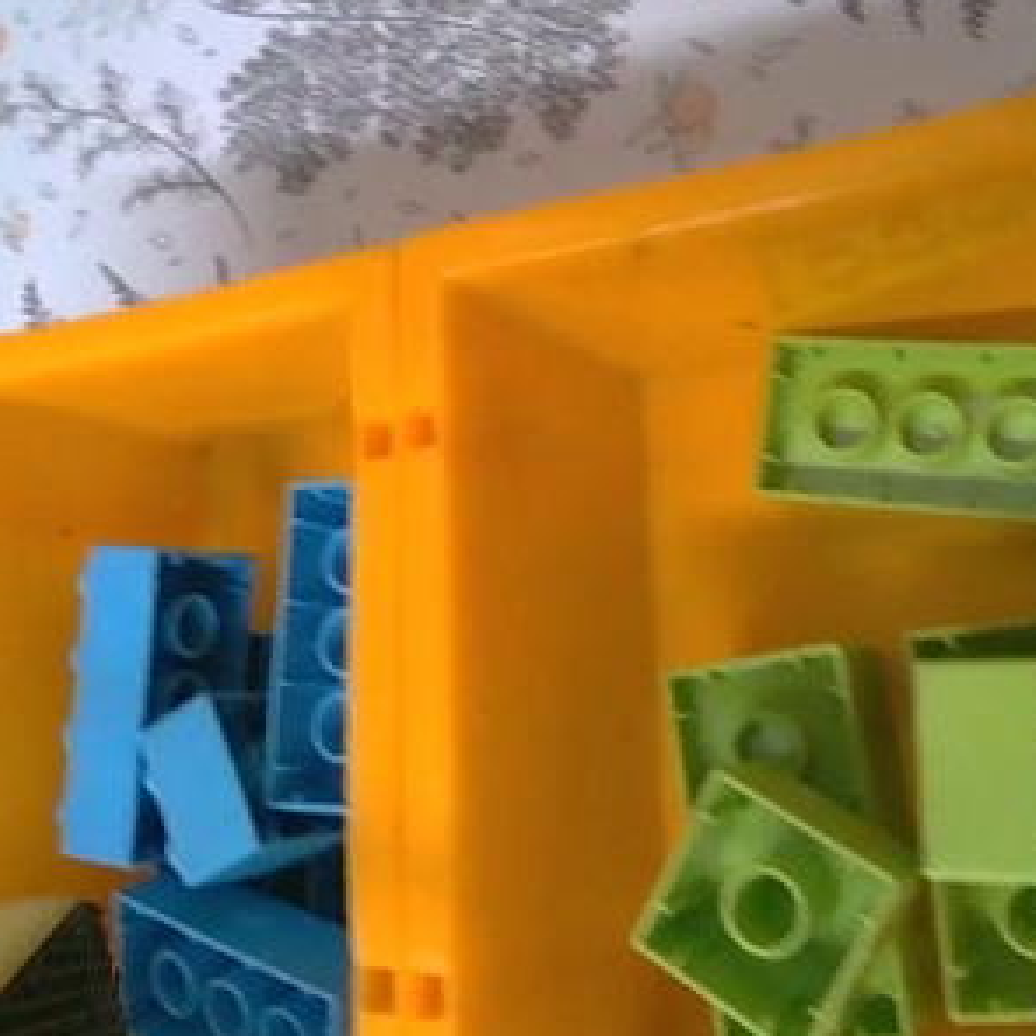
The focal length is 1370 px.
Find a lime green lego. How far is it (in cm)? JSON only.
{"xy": [911, 425], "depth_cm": 25.3}
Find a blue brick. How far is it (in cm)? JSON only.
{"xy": [225, 838], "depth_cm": 25.8}
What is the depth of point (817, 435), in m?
0.260
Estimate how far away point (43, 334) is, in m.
0.273
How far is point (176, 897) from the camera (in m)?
0.276
